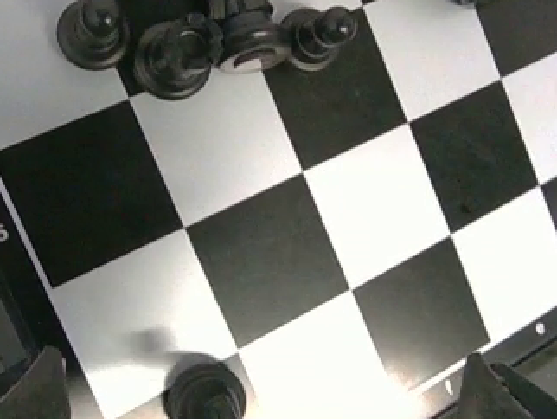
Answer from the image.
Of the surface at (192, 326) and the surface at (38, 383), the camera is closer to the surface at (38, 383).
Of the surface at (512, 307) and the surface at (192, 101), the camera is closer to the surface at (192, 101).
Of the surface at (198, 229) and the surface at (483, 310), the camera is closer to the surface at (198, 229).
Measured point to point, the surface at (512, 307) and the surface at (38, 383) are fourteen centimetres apart.
